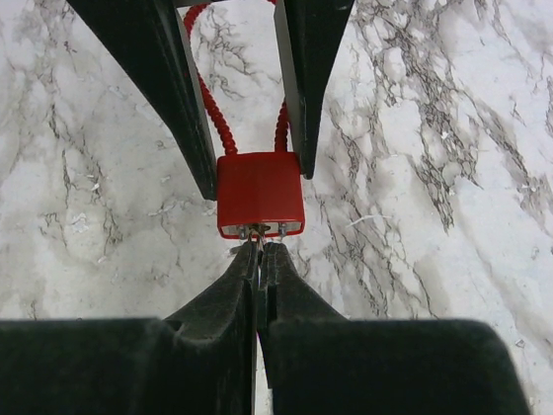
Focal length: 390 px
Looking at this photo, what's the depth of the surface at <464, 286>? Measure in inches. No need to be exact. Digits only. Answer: 12
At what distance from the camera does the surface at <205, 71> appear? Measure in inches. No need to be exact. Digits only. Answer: 13
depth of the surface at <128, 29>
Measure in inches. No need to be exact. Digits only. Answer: 4
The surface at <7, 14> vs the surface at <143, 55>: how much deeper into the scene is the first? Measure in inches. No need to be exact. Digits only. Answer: 8
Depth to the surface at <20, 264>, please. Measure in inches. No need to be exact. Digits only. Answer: 11
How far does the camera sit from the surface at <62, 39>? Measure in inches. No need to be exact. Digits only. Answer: 13
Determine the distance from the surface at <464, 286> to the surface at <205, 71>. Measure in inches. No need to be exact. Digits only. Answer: 11
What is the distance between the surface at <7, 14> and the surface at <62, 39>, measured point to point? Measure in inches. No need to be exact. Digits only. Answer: 2
